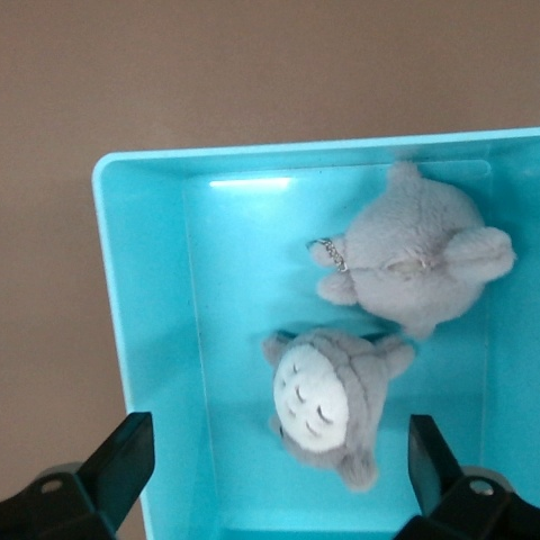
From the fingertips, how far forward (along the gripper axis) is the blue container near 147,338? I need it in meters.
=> 0.102 m
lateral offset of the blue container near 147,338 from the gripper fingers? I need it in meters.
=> 0.088 m to the left
